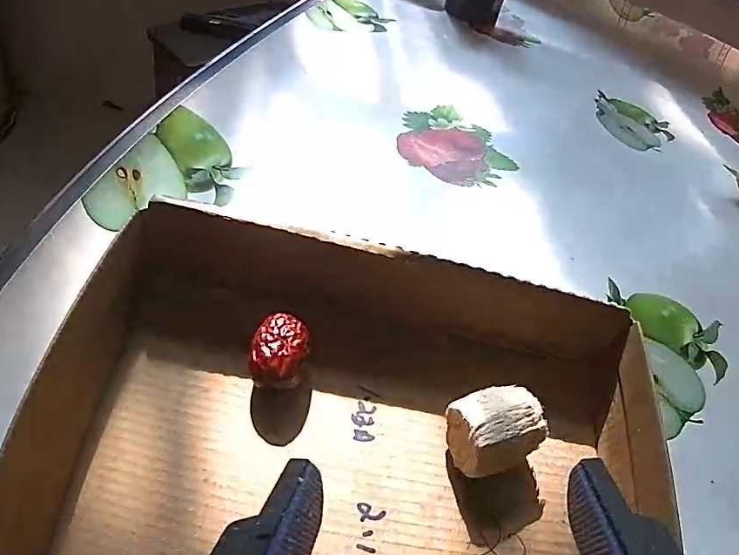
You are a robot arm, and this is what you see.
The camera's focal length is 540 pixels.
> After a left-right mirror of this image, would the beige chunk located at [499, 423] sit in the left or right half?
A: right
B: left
B
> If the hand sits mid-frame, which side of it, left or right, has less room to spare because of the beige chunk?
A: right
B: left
A
